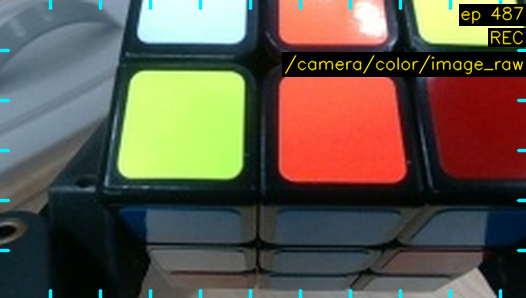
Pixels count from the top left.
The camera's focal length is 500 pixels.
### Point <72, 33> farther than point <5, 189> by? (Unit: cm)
Roughly 9.1 cm.

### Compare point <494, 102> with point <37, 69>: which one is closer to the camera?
Point <494, 102>.

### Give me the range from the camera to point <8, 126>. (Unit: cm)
Roughly 33.7 cm.

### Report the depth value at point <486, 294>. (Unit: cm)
Depth: 29.0 cm.

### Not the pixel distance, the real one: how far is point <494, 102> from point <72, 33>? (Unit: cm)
My estimate is 40.3 cm.

